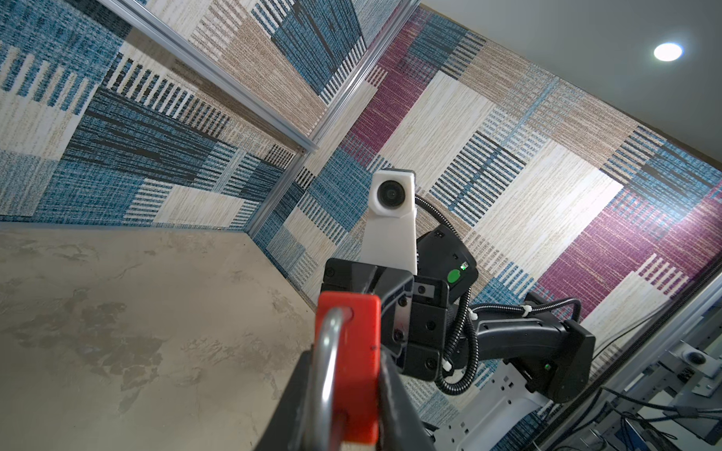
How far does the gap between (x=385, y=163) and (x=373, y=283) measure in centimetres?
70.3

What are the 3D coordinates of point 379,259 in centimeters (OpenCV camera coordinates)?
(1.4, 2.5, 21.3)

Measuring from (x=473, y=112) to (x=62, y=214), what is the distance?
99.1 cm

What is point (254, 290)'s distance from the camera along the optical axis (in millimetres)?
712

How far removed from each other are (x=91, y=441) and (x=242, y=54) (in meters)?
0.630

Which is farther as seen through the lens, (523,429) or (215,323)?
(523,429)

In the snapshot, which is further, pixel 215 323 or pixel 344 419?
pixel 215 323

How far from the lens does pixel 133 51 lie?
40.7 centimetres

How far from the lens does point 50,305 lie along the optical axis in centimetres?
35.3

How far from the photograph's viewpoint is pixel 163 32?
0.381 m

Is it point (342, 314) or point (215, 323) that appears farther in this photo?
point (215, 323)

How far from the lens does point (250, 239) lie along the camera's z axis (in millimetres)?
907

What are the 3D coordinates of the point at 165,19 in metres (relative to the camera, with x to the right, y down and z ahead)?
(-0.325, -0.321, 0.409)

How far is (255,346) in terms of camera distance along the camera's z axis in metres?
0.567

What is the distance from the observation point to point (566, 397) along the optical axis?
39.6 centimetres

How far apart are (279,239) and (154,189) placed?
1.410 ft

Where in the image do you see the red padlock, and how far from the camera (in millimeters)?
(355, 354), 81 millimeters

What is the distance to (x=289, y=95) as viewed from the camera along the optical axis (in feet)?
2.365
